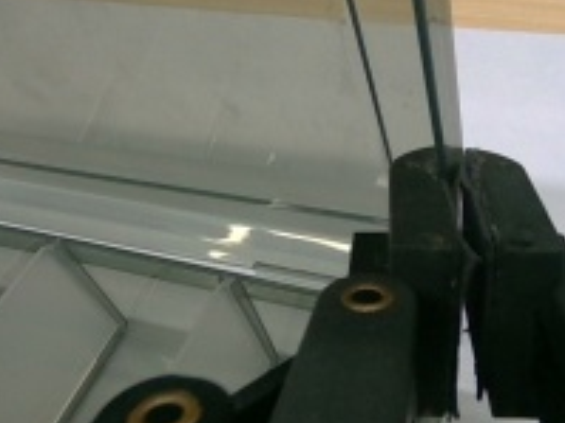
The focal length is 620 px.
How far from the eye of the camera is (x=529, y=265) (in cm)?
7.0

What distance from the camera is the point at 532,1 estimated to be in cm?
29.0

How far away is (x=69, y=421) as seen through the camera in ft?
0.589

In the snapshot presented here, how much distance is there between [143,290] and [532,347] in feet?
0.397

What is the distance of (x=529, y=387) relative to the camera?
0.073 m

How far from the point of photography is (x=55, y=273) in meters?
0.162

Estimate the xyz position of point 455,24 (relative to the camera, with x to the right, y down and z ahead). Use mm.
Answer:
(86, -93, 292)

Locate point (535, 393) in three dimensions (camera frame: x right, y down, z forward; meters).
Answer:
(0.031, 0.022, 0.073)

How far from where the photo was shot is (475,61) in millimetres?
235

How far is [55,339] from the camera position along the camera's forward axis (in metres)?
0.170

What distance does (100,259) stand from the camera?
0.165m

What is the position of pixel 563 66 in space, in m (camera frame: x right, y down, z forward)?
(0.108, -0.056, 0.220)

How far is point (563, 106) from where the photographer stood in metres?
0.207
